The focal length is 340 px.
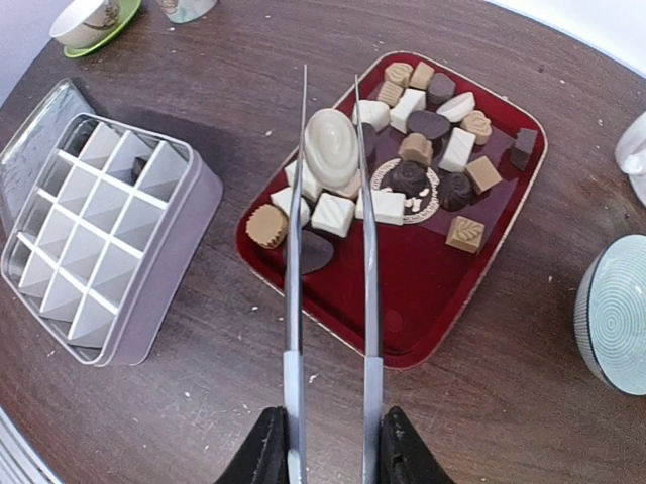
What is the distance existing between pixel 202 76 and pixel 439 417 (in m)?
0.390

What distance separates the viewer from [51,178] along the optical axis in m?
0.264

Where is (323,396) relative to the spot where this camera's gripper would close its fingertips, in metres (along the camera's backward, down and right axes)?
(-0.133, 0.057, -0.005)

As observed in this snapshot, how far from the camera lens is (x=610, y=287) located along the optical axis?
0.204m

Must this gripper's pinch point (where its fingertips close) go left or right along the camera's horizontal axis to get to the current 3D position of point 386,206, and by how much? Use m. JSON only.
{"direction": "right", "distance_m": 0.040}

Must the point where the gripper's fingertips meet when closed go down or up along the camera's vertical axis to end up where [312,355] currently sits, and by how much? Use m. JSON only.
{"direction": "down", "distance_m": 0.029}

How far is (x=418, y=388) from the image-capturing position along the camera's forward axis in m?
0.219

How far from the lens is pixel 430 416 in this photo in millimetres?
212

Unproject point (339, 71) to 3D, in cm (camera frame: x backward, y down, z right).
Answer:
(-30.6, -16.3, 1.1)

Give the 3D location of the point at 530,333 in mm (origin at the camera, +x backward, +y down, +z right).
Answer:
(-219, 71, 152)

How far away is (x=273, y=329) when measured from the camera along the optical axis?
0.797ft

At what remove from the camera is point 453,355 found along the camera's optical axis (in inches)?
8.77

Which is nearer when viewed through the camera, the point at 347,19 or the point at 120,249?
the point at 120,249

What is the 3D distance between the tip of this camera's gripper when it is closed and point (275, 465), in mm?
27

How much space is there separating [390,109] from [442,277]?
0.146 metres

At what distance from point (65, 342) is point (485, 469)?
0.329 m

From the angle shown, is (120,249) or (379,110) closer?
(120,249)

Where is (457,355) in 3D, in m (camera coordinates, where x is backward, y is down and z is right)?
(-0.223, 0.083, 0.093)

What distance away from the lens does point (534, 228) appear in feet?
0.793

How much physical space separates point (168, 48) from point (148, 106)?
0.315 ft

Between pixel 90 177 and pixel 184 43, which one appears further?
pixel 184 43

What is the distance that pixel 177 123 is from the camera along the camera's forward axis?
31.1cm

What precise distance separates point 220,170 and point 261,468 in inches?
10.34

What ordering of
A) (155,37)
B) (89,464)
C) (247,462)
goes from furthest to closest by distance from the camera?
(155,37)
(89,464)
(247,462)

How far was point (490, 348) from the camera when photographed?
0.724ft

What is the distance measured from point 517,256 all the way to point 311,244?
0.519ft

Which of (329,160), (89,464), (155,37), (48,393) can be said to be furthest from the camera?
(155,37)
